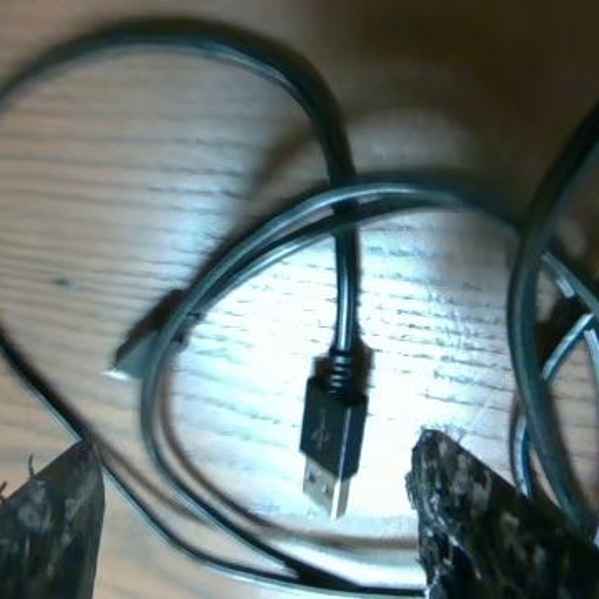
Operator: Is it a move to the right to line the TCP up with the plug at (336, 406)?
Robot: Yes
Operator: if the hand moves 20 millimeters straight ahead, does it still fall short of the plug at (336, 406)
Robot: Yes
